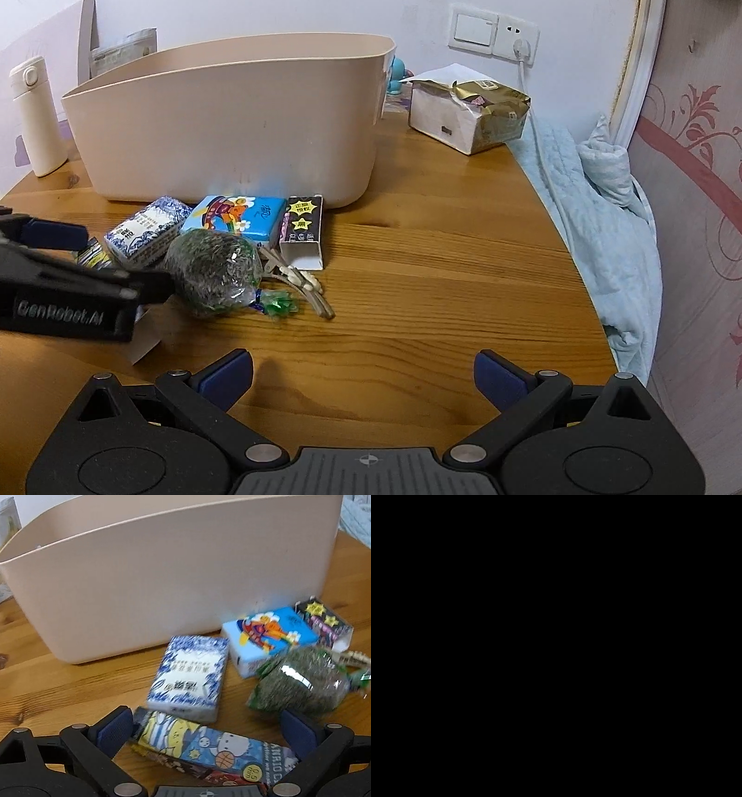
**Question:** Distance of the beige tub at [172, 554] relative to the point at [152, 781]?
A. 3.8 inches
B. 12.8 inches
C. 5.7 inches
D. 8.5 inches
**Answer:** C.

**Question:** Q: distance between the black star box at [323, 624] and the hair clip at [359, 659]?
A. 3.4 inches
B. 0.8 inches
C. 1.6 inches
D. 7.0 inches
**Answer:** C.

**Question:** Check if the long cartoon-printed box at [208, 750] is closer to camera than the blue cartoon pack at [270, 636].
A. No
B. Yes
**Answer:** B.

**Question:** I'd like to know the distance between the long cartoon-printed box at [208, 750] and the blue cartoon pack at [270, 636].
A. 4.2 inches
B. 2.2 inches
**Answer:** A.

